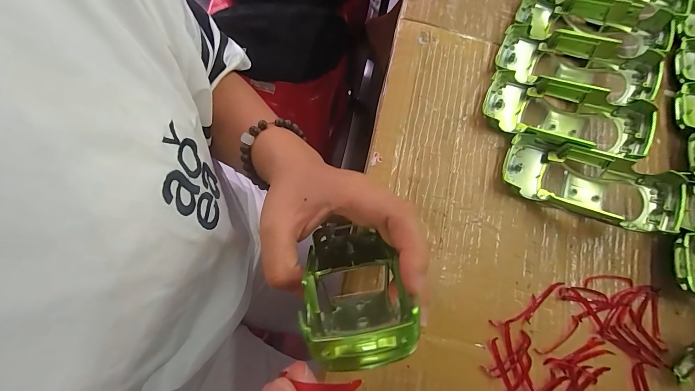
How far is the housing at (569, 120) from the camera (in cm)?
28.2
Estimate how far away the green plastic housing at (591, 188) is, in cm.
26.9
